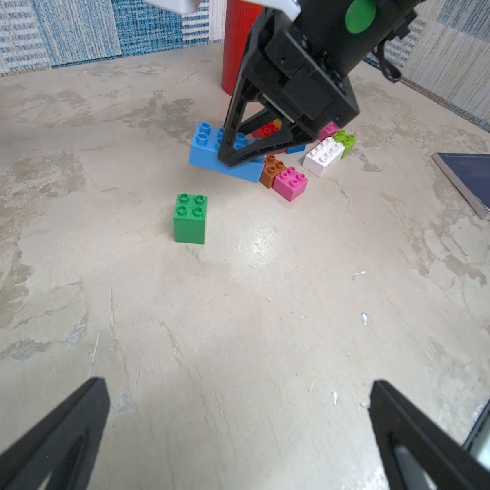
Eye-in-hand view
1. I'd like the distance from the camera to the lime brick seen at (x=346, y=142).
Measured from the camera, the lime brick seen at (x=346, y=142) is 15.9 inches away.
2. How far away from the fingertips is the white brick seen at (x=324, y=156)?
From the end effector fingertips to the white brick seen at (x=324, y=156) it is 13.7 inches.
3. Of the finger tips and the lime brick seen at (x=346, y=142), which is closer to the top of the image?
The lime brick seen at (x=346, y=142) is closer to the top edge than the finger tips.
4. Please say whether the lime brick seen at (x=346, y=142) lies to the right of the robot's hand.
yes
